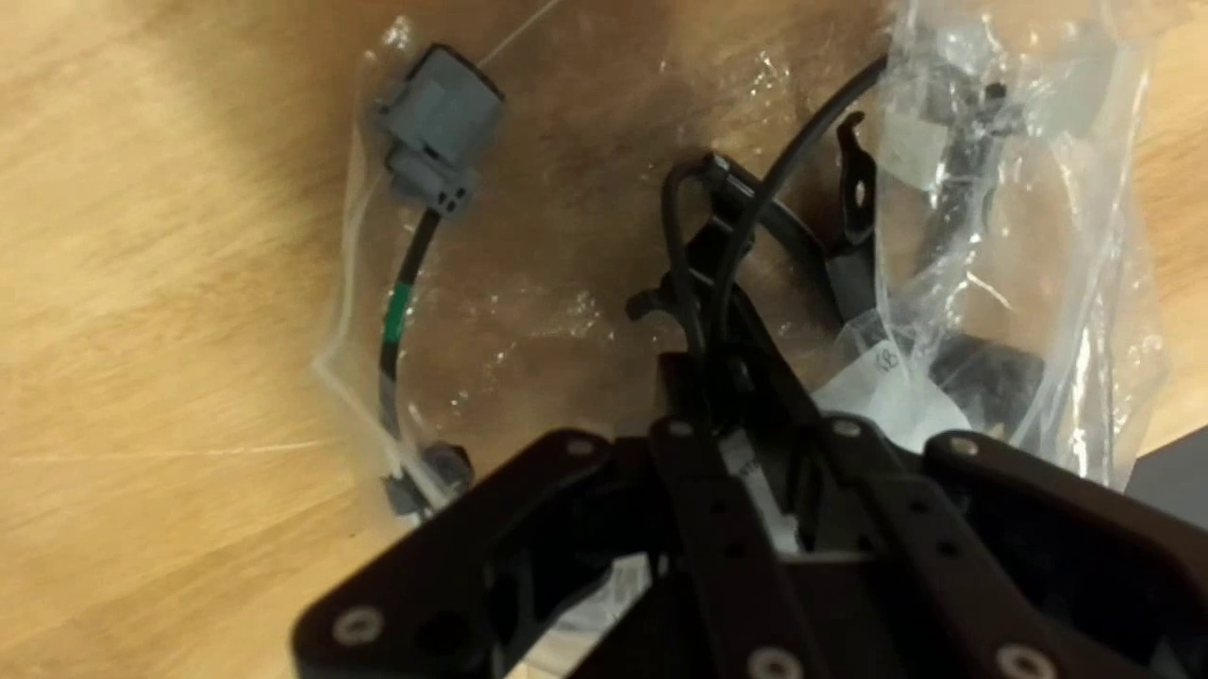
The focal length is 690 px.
Q1. Measure the width of the boxy gray plug from the image.
A1. 2.4 centimeters.

